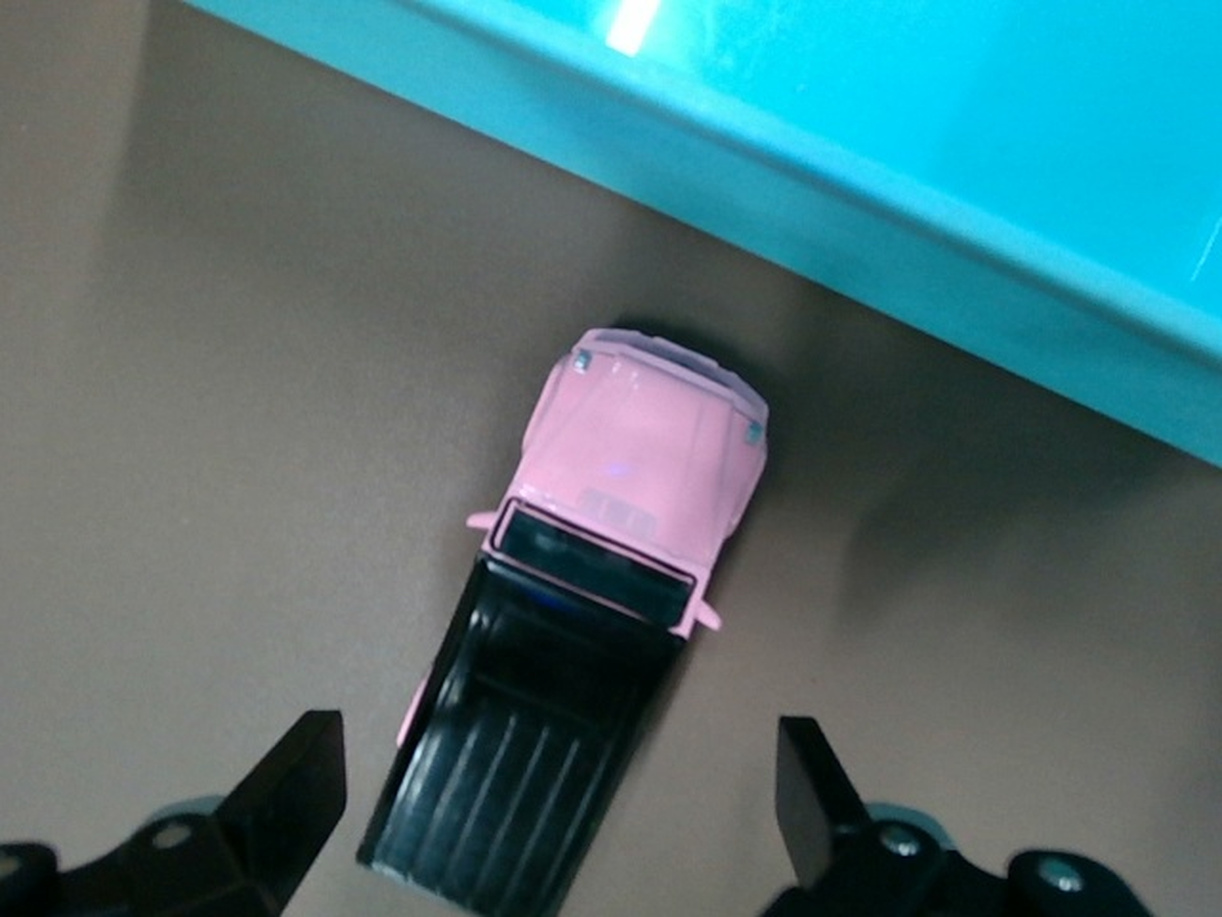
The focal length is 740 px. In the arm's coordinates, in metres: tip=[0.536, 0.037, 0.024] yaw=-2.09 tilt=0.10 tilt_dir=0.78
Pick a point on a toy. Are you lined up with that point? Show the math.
Toy: at (583, 602)
Spot straight below the gripper: (567, 730)
Offset right in the picture ≈ 0.007 m
Offset up in the picture ≈ 0.033 m
Picture right, in the arm's axes = (cos(yaw), sin(yaw)) = (cos(-2.09), sin(-2.09)) = (-0.496, -0.868)
Picture up, in the arm's axes = (-sin(yaw), cos(yaw)) = (0.868, -0.496)
Move = offset right × picture right + offset up × picture up = 0.007 × (-0.496, -0.868) + 0.033 × (0.868, -0.496) = (0.025, -0.022) m
New position = tip + move = (0.536, 0.037) + (0.025, -0.022) = (0.561, 0.015) m
Length of the move = √(0.025² + (-0.022)²) = 0.033 m
Lined up (within 0.02 m)? 0.033 ≥ 0.02, so no
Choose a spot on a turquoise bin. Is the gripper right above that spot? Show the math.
Turquoise bin: at (995, 170)
Spot straight below the gripper: (567, 730)
Offset right in the picture ≈ 0.095 m
Offset up in the picture ≈ 0.121 m
Picture right, in the arm's axes = (cos(yaw), sin(yaw)) = (cos(-2.09), sin(-2.09)) = (-0.496, -0.868)
Picture up, in the arm's axes = (-sin(yaw), cos(yaw)) = (0.868, -0.496)
Move = offset right × picture right + offset up × picture up = 0.095 × (-0.496, -0.868) + 0.121 × (0.868, -0.496) = (0.058, -0.142) m
New position = tip + move = (0.536, 0.037) + (0.058, -0.142) = (0.594, -0.105) m
Length of the move = √(0.058² + (-0.142)²) = 0.153 m
Lined up (within 0.02 m)? 0.153 ≥ 0.02, so no
